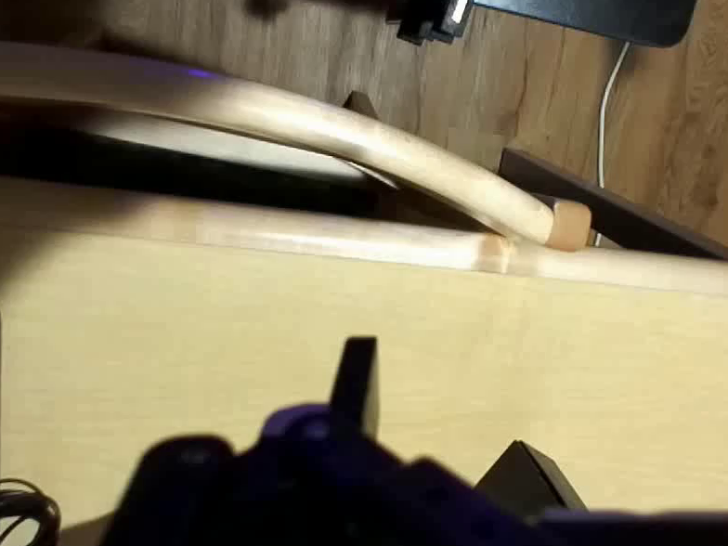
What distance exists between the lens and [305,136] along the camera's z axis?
0.404 metres

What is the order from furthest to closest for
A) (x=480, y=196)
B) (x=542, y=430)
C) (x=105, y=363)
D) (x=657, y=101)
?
1. (x=657, y=101)
2. (x=542, y=430)
3. (x=105, y=363)
4. (x=480, y=196)

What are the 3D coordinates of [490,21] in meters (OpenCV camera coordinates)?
(0.234, -0.462, 1.247)

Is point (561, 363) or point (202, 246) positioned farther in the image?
point (561, 363)

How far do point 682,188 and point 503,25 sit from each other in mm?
560

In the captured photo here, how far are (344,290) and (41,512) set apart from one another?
28.0 cm

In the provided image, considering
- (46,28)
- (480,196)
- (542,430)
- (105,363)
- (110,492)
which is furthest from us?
(46,28)

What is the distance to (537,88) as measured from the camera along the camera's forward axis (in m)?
1.304

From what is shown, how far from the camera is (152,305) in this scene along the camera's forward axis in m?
0.500

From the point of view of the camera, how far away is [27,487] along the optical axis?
530 millimetres

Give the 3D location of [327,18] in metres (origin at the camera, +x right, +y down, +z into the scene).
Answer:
(-0.061, -0.439, 1.197)

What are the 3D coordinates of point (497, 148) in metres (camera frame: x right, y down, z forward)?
(0.263, -0.246, 1.330)

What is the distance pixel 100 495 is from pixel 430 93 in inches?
37.13

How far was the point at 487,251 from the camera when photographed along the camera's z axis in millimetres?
527

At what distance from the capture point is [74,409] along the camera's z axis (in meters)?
0.516

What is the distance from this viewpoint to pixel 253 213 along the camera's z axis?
1.632 feet

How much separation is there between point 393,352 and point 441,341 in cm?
4.1

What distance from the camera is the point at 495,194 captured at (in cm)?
47.4

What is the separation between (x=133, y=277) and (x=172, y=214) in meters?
0.052

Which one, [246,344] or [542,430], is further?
[542,430]

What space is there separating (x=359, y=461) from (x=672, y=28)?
0.630 metres

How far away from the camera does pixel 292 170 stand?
582 mm

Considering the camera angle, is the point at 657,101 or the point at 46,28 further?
the point at 657,101
